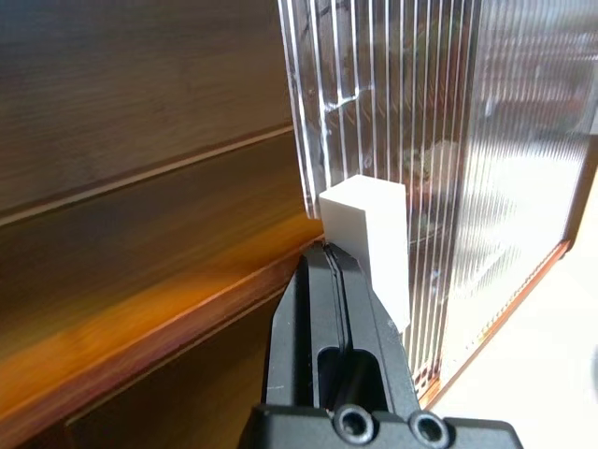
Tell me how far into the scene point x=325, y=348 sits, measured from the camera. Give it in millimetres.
69 mm
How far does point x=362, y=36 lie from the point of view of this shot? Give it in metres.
0.101 m
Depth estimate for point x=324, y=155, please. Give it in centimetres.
10.7 cm
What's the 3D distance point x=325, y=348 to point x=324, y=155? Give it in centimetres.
5.8 cm
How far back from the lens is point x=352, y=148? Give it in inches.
4.4 in
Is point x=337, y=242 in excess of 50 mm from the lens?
yes
